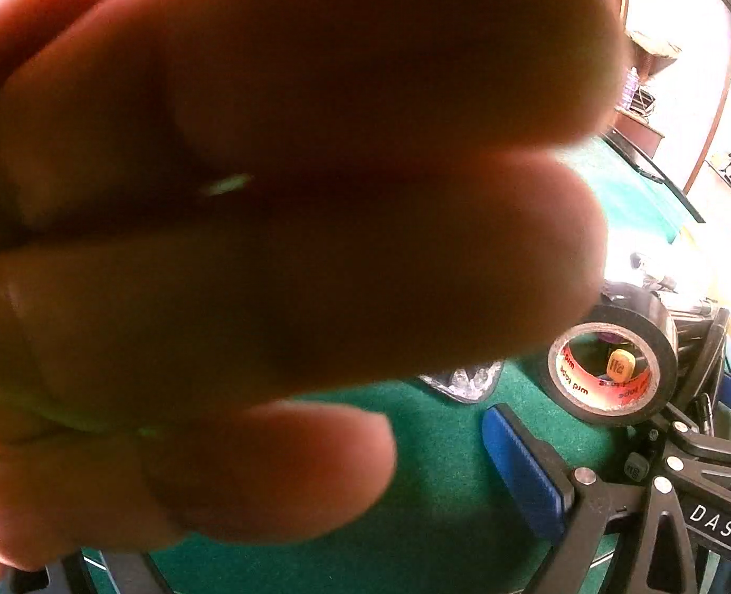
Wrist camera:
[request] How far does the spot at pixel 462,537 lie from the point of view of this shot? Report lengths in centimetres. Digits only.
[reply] 8.4
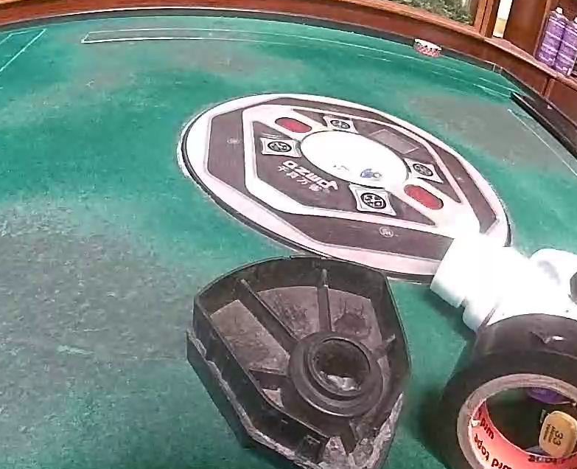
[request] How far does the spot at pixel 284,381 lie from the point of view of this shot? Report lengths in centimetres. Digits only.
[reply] 10.7
